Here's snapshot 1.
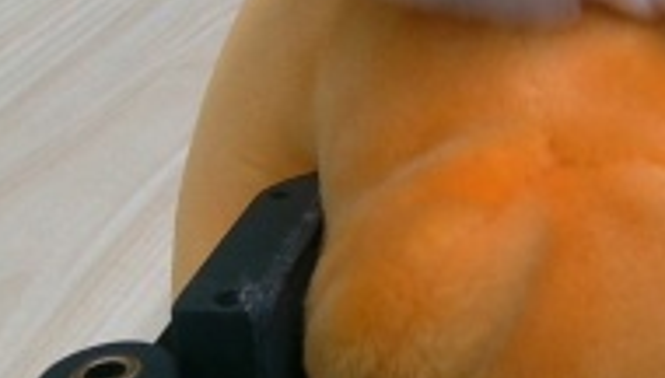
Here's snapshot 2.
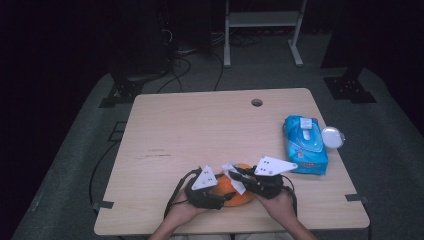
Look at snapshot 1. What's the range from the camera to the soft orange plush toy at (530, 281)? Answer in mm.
63mm
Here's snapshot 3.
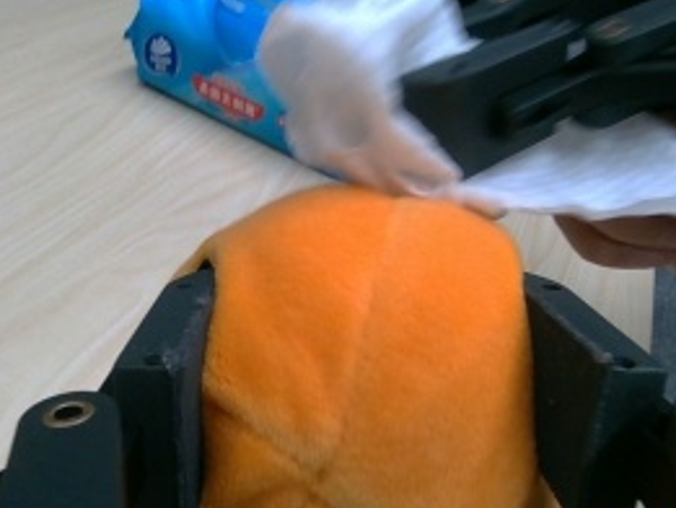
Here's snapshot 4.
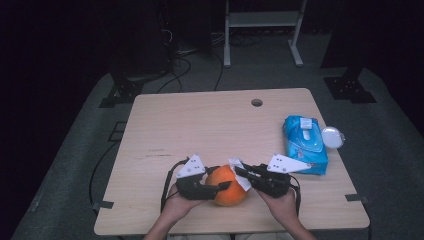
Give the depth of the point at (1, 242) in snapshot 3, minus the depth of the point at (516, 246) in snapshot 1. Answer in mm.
207mm
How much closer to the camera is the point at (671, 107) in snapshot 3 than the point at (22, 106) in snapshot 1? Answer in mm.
120mm
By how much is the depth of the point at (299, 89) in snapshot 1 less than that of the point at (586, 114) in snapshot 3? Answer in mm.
32mm
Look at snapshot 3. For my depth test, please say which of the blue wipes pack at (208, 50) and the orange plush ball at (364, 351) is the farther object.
the blue wipes pack
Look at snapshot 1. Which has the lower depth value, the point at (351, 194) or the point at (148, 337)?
the point at (351, 194)
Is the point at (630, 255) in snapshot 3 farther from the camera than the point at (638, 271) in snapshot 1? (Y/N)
Y
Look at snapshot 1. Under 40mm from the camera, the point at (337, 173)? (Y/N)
N
